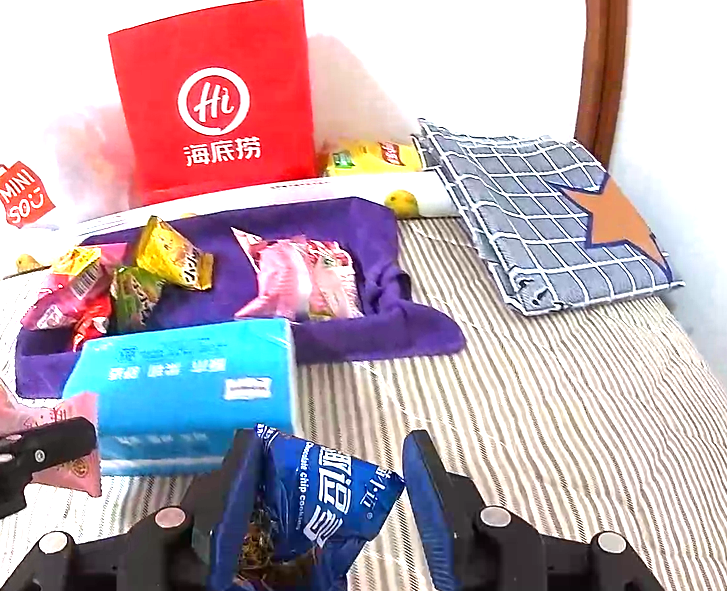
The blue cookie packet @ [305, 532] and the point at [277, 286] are 20.0 centimetres apart.
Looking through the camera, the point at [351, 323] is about 29.1 centimetres away.
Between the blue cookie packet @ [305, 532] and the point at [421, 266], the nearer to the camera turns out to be the blue cookie packet @ [305, 532].
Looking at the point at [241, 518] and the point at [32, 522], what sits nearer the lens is the point at [241, 518].
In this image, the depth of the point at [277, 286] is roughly 27.9 centimetres.
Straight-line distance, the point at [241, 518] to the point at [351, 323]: 21.3 centimetres.
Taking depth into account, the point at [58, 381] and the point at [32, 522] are 12.1 centimetres apart.
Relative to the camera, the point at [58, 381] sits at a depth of 25.6 centimetres.
